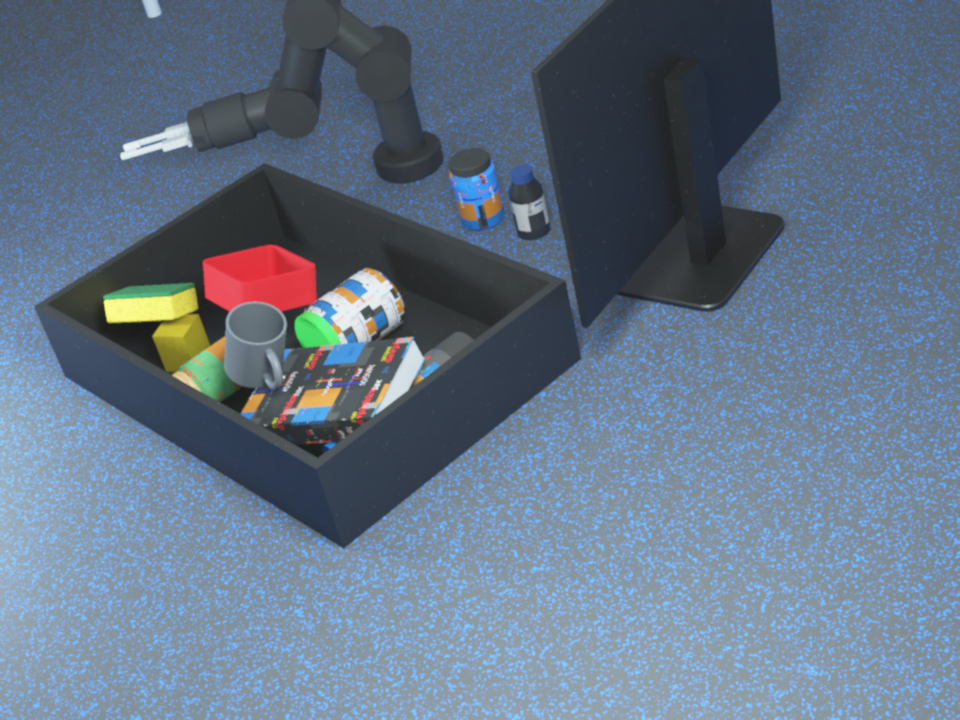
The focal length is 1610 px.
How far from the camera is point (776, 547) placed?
167.2 centimetres

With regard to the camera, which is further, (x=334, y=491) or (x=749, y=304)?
(x=749, y=304)

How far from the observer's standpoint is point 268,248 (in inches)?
83.52

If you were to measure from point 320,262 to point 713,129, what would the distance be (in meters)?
0.593

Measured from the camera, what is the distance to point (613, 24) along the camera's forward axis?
1.818 metres

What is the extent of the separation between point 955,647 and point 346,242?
1056mm

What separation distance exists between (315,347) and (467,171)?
1.275 ft

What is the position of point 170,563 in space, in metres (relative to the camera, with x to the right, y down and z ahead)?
(-0.355, 0.233, 1.843)

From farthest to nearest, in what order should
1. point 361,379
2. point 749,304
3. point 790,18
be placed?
point 790,18 > point 749,304 > point 361,379

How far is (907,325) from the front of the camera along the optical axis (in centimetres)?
192.0

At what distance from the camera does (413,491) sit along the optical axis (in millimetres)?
1855

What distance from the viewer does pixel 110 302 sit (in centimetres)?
212.6

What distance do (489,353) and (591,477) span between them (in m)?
0.190

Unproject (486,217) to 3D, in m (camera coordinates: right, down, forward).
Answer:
(0.009, -0.201, 2.263)

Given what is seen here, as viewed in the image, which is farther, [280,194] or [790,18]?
[790,18]

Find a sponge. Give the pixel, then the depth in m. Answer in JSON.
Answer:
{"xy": [150, 303], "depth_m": 2.107}

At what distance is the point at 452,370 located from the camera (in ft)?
6.024

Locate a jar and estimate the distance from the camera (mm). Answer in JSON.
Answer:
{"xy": [352, 312], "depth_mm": 2039}

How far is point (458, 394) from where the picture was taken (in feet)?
6.090
